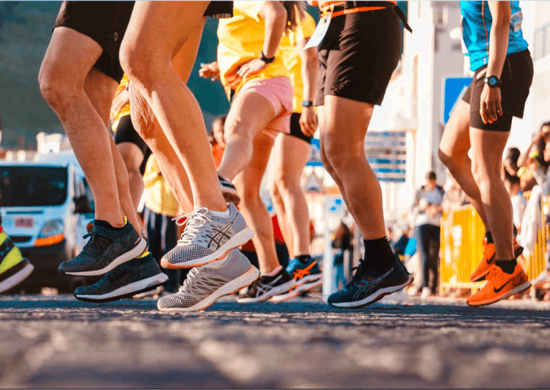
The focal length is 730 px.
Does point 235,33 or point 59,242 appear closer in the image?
point 235,33

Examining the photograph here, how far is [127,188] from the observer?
11.8 ft

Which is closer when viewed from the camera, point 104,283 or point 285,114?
point 104,283

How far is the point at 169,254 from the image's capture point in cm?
241

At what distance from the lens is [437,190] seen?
952cm

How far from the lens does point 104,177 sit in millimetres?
3148

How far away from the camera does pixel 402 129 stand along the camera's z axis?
30.5m

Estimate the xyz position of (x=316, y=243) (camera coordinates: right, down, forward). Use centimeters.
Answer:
(312, 369, 5503)

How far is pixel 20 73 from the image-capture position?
146 ft

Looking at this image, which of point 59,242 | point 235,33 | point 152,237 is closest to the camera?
point 235,33

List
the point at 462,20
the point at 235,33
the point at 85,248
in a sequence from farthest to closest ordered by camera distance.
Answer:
the point at 235,33 → the point at 462,20 → the point at 85,248

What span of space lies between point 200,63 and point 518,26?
7.46 feet

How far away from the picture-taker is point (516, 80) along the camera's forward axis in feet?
12.7

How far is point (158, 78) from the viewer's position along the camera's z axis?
2574mm

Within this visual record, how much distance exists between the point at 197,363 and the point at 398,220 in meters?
29.2

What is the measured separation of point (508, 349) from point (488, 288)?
8.49 feet

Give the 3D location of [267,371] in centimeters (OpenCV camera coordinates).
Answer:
(-1, 23, 97)

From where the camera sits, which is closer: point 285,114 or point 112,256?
point 112,256

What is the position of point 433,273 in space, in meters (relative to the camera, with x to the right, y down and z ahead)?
(1.96, 0.96, 8.97)

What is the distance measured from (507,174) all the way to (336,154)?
14.1 feet

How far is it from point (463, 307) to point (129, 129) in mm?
2394

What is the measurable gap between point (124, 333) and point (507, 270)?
9.13ft

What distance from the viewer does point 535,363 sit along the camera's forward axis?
1053 mm
